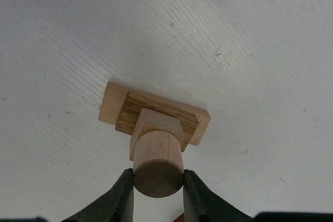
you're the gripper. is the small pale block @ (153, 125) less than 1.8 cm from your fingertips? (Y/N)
N

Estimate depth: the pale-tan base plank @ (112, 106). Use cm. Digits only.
19.9

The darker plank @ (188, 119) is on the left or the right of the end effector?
right

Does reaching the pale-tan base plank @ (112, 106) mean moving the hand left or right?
left

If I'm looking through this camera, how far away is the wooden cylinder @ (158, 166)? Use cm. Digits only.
13.2

